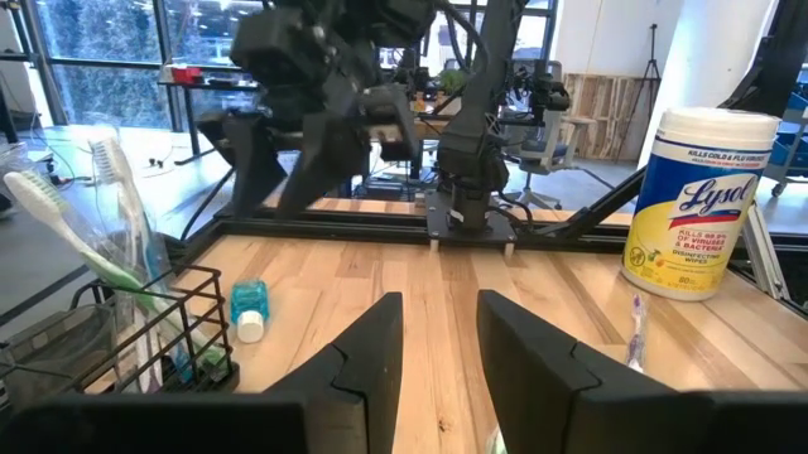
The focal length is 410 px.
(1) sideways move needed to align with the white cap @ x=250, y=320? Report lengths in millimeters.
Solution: left by 154 millimeters
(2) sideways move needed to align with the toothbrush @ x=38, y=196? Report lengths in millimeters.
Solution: left by 211 millimeters
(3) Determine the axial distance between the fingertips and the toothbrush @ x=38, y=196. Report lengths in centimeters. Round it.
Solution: 12 centimeters
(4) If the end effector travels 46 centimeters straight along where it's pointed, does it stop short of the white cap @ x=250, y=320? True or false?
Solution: false
